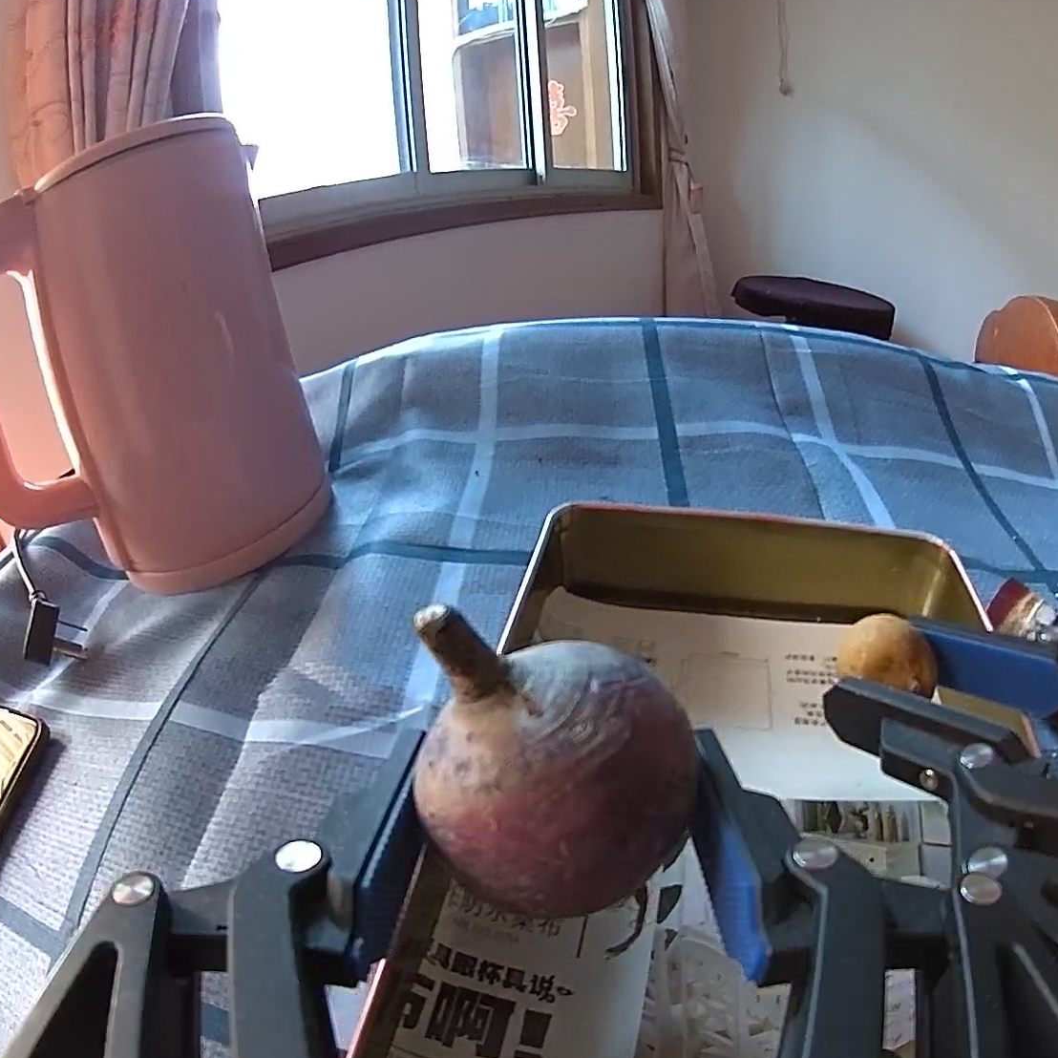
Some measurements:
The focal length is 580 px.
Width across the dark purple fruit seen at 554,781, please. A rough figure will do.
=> My estimate is 0.05 m.
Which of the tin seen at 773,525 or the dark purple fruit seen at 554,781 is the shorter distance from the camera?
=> The dark purple fruit is closer.
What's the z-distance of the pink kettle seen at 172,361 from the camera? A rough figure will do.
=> Looks like 0.21 m.
